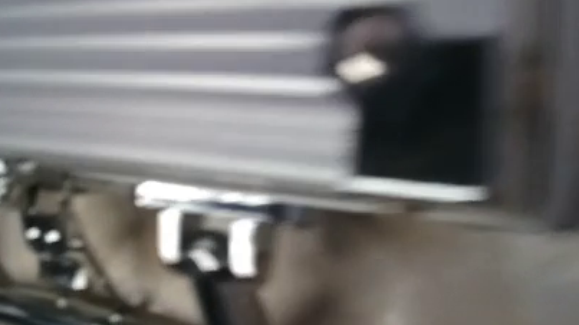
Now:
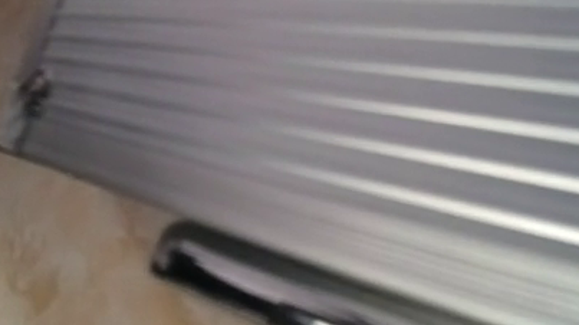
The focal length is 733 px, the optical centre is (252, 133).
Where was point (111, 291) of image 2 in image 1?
out of view
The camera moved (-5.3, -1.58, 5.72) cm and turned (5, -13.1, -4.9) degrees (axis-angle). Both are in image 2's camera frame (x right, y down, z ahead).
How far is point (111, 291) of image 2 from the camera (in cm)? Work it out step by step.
Same point in image 1: out of view, so can't triangulate
Estimated depth ≈ 21.5 cm
